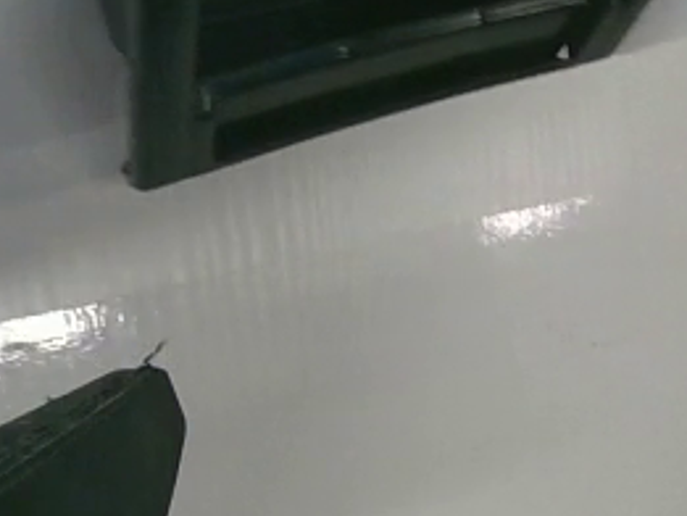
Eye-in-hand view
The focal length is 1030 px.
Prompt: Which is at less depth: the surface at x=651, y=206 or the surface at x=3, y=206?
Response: I'd say the surface at x=3, y=206.

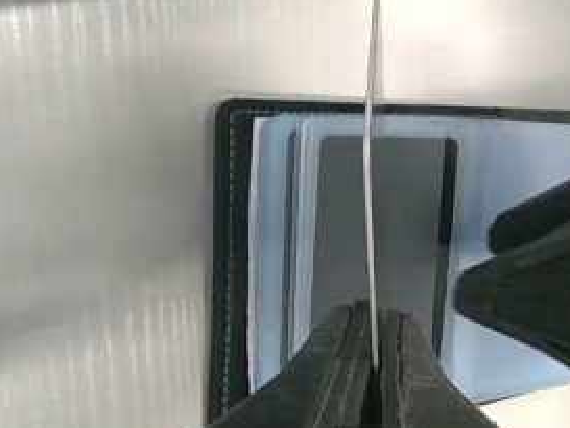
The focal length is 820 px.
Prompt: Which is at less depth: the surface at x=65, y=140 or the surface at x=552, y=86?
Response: I'd say the surface at x=65, y=140.

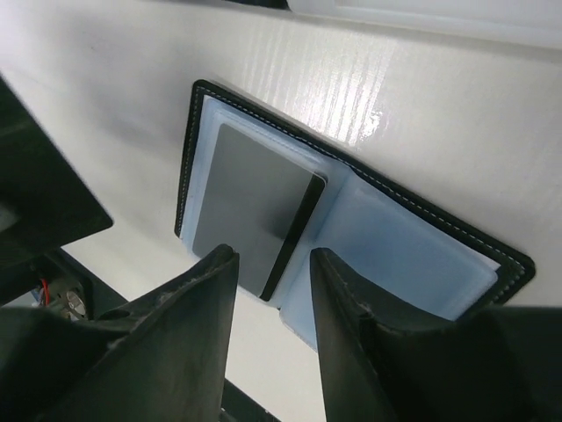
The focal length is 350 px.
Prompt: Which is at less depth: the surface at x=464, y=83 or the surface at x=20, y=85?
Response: I'd say the surface at x=464, y=83.

